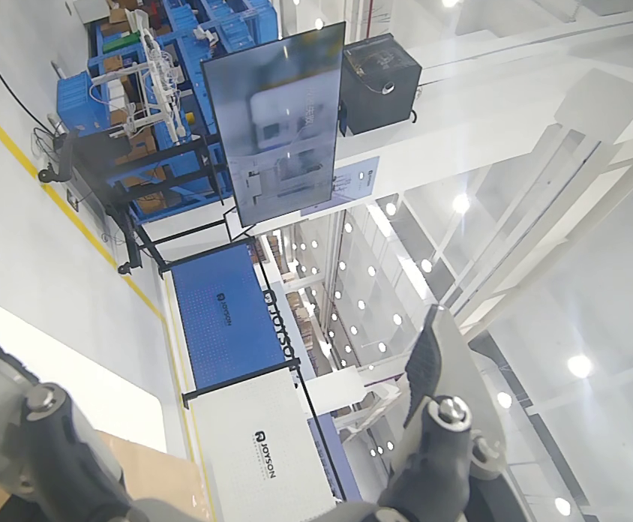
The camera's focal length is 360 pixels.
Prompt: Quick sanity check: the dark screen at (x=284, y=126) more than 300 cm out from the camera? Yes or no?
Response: no

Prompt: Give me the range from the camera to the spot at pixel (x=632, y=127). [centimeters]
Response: Around 403 cm.

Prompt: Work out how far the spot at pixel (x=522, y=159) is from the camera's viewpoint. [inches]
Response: Close to 196 in.

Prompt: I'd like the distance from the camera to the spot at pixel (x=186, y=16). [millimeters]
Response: Looks like 3924 mm.

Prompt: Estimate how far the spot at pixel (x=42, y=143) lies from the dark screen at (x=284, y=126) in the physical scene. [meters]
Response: About 1.52 m, straight-line.

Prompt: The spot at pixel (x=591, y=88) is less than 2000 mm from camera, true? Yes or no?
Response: no

